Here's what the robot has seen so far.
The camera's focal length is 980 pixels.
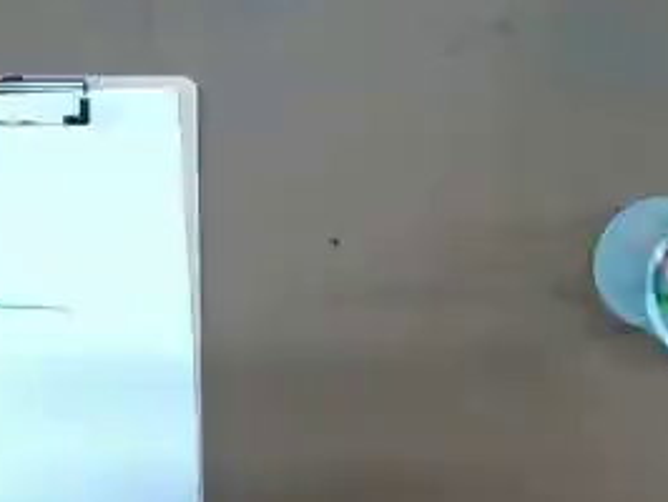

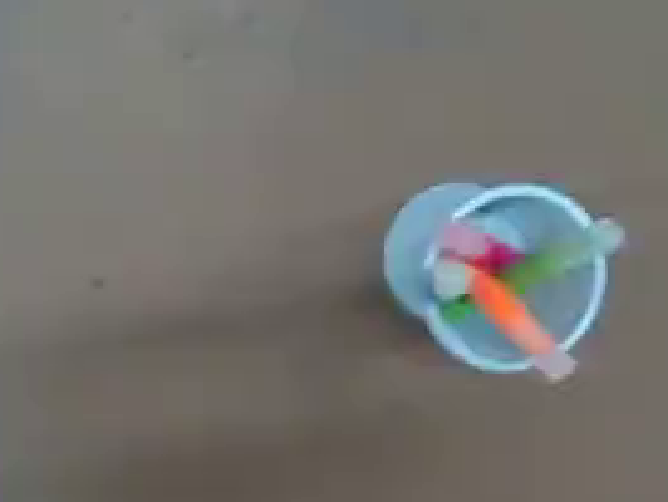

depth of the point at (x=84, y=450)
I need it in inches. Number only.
21.1

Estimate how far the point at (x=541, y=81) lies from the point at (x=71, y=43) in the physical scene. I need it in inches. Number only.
10.1

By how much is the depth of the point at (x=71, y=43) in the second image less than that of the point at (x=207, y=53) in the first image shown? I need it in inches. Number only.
3.1

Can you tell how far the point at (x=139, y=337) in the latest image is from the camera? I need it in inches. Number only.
21.0

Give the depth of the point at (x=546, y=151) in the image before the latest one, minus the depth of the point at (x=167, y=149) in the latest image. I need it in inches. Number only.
3.3

